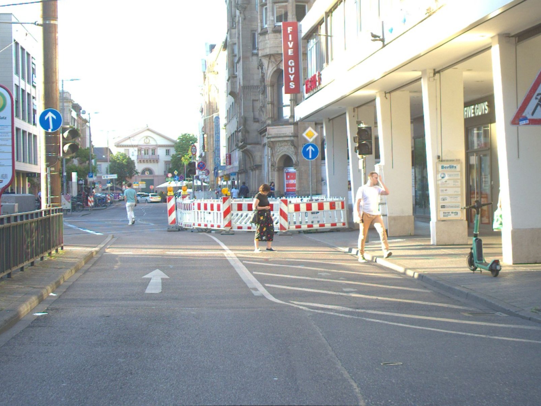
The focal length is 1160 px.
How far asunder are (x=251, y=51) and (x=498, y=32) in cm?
5972

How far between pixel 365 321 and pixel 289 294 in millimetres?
3529

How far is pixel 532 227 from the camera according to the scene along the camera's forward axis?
21.2m

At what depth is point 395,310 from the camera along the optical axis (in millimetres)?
15333

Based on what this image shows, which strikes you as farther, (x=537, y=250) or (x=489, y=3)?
(x=537, y=250)

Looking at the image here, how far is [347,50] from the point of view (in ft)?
127

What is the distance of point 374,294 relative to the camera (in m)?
17.4

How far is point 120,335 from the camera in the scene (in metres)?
12.2

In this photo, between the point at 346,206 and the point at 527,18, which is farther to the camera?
the point at 346,206

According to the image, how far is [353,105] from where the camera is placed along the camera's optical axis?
127 ft

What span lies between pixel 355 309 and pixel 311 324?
2001 millimetres

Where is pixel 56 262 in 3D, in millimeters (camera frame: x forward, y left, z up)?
(21544, 3990, -1097)

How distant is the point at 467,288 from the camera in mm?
17828

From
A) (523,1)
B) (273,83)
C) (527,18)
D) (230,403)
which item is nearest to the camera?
(230,403)

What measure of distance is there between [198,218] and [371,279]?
21997mm

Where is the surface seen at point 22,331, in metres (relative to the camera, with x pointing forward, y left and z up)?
(12.53, 2.68, -1.38)

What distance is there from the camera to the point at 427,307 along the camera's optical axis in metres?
15.8

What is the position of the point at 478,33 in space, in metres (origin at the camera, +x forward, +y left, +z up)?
(20.71, -3.72, 3.00)

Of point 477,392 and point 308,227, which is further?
point 308,227

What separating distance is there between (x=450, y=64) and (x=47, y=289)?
1269 centimetres

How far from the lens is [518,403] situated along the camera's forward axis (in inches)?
328

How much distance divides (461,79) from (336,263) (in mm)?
6094

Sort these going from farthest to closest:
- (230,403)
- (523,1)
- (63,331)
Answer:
(523,1), (63,331), (230,403)
